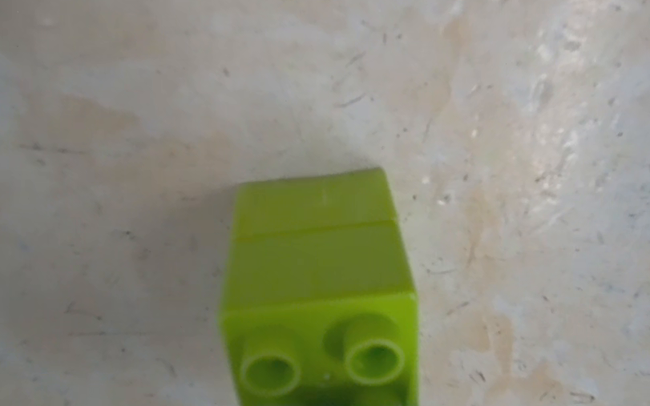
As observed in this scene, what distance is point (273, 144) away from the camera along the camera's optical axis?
0.353 ft

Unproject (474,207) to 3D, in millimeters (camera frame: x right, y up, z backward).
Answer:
(33, -1, -119)

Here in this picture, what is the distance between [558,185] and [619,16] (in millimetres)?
35

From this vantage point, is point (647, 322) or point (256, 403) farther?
point (647, 322)

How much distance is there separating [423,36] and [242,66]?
34mm

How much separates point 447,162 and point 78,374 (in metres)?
0.103

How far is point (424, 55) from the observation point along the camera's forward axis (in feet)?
0.329

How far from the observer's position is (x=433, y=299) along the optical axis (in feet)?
0.435

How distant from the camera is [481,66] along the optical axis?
10.2 cm

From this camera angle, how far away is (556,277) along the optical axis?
131 millimetres

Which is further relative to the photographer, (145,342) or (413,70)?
(145,342)

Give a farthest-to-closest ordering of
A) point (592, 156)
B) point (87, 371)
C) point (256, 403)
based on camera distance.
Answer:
point (87, 371) > point (592, 156) > point (256, 403)

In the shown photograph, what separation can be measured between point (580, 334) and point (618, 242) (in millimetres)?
28

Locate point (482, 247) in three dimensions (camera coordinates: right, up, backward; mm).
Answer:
(37, -10, -125)

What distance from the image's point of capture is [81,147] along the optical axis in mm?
105

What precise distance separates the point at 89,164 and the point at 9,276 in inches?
1.35

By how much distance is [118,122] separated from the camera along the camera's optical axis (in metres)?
0.103

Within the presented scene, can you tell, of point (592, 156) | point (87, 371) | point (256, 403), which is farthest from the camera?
point (87, 371)

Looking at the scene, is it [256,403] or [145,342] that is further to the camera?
[145,342]

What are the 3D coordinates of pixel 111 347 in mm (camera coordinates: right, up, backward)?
(-52, -33, -133)

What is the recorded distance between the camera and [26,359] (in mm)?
133

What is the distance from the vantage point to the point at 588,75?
0.342 feet
